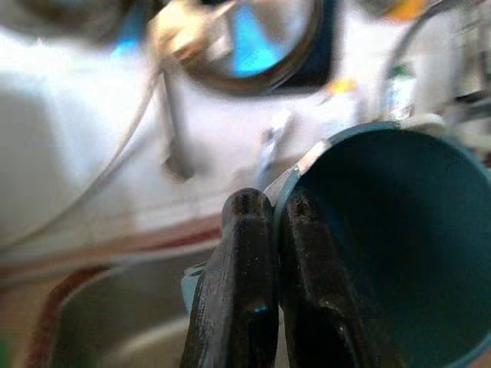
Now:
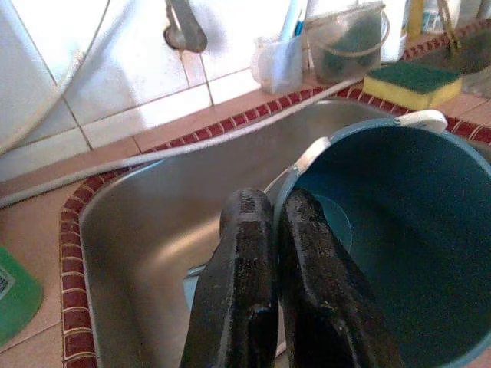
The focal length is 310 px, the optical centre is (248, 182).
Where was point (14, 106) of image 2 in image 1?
[40, 207]
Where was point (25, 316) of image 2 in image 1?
out of view
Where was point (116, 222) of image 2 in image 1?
[93, 310]
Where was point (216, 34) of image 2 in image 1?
[207, 164]
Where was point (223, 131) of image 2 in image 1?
[200, 240]
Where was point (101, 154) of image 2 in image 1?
[96, 250]
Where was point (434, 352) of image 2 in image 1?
on the gripper
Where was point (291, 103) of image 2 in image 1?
hidden
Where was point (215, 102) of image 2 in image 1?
[201, 214]
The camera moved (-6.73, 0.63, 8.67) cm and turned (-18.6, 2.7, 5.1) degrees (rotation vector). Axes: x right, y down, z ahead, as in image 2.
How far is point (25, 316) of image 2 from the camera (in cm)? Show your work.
In image 1: out of view, so can't triangulate
Depth by eye ≈ 21.4 cm
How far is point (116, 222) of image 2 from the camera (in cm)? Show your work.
In image 1: (93, 310)
Lens distortion: small
With the camera's turn undone = (93, 310) rotated by (18.6, -2.7, -5.1) degrees = (95, 217)
Disparity in x = 95 - 116 = -21 px
Pixels from centre = 95 - 248 = -153 px
Depth = (focal length × move right - pixels from centre × move ahead) / disparity = (310 × (-6.73) - (-153) × 8.67) / (-21) = (-2086.3 - (-1326.51)) / (-21) = -759.79 / (-21) = 36.2 cm
